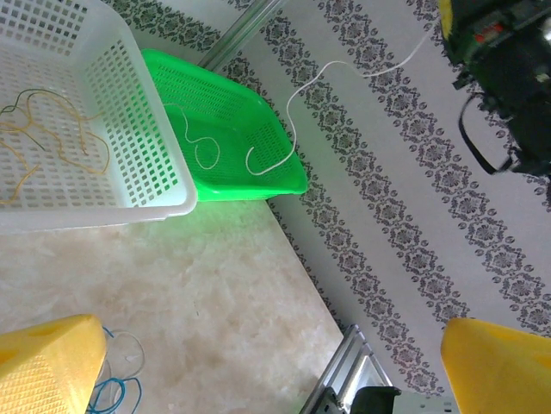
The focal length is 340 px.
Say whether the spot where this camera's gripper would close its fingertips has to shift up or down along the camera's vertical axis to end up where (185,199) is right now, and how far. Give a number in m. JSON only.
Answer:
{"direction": "up", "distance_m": 0.047}

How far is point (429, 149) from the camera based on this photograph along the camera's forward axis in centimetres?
66.1

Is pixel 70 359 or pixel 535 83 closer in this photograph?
pixel 70 359

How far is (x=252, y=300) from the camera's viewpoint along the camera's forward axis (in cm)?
57.3

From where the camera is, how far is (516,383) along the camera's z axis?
0.068m

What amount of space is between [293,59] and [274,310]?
0.543 m

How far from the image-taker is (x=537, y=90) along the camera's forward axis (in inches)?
10.90

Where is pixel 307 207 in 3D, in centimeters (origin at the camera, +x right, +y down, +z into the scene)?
(9.0, -0.6, 80.6)

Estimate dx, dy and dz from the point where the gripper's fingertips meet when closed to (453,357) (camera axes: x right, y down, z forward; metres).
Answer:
(0.049, 0.005, -0.003)

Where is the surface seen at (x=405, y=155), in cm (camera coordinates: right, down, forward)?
(27.5, -10.9, 68.3)

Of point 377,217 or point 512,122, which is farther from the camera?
point 377,217

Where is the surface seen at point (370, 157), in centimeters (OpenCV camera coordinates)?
(21.4, -11.1, 71.7)

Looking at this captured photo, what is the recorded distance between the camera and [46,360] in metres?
0.073

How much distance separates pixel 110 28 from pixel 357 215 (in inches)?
22.55

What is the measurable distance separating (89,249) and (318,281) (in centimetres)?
54.9

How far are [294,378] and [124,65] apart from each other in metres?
0.551

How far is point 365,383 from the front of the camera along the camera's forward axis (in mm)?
704

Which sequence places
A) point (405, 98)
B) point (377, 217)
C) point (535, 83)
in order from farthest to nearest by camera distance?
1. point (377, 217)
2. point (405, 98)
3. point (535, 83)

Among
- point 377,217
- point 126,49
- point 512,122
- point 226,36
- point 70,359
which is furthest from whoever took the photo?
point 226,36

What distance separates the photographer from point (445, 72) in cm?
62.4

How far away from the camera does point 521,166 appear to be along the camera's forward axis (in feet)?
1.026

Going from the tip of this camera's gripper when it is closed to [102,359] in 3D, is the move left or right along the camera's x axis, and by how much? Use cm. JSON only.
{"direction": "left", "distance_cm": 4.9}

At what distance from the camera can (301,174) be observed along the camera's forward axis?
740 mm

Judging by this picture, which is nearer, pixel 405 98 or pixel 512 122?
pixel 512 122

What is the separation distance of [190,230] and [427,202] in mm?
466

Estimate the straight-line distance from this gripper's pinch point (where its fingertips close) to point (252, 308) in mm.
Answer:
489

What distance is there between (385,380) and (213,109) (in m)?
0.714
